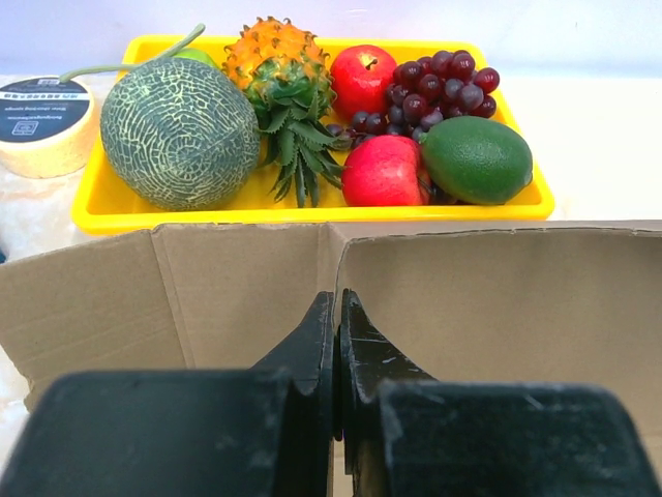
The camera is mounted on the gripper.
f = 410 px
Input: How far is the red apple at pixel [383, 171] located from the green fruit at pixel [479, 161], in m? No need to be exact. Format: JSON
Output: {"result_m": 0.07}
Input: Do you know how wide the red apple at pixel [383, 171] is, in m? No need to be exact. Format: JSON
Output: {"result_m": 0.07}
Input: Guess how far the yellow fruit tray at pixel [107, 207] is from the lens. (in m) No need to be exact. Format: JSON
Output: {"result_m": 0.31}
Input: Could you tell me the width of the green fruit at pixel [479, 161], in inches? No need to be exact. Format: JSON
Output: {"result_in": 3}
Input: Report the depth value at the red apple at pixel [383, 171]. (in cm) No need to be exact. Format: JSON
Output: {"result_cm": 31}
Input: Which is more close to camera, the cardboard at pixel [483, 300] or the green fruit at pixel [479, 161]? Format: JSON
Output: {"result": "cardboard"}
